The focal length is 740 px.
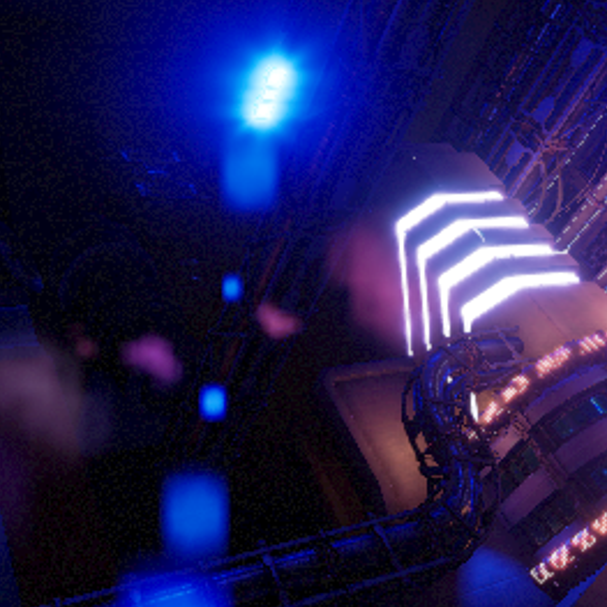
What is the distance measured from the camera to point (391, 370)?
46162 mm

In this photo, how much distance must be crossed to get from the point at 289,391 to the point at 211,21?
36475 mm

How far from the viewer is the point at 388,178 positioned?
1951 inches

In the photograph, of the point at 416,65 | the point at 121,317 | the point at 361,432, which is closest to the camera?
the point at 416,65

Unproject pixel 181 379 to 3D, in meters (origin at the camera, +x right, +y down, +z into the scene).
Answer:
(-7.91, 4.87, 45.63)

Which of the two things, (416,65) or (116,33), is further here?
(116,33)

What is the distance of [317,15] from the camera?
7770cm

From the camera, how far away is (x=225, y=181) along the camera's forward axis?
2988 inches

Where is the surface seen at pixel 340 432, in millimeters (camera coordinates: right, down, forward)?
(1806, 7285, 41265)

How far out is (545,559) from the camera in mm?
38179

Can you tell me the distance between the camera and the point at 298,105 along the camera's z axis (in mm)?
77683

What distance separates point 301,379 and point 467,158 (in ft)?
90.4

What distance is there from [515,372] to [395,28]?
79.8 ft

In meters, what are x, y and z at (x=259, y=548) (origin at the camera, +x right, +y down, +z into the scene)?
(-1.70, 8.83, 26.09)

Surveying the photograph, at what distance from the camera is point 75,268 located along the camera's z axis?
5083 centimetres

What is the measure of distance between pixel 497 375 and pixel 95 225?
30.2 meters

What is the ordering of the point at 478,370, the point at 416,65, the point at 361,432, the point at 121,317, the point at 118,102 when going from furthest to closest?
the point at 118,102 > the point at 121,317 > the point at 361,432 > the point at 478,370 > the point at 416,65

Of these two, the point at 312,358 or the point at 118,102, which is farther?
the point at 118,102

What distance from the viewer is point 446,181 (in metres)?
48.7

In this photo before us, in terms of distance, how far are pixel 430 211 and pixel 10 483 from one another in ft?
97.4

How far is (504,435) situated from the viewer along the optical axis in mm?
40941

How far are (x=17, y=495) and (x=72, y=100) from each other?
41.1m
